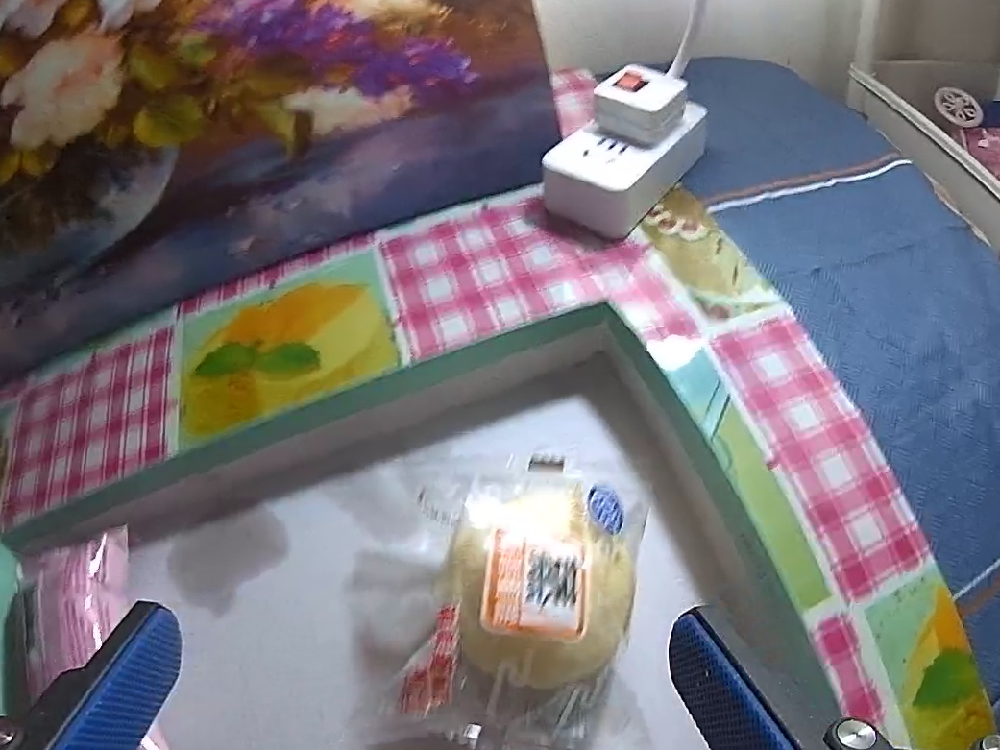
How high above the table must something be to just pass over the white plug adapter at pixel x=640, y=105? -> It reaches 5.7 cm.
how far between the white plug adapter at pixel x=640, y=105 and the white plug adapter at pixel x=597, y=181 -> Around 4.8 cm, point to point.
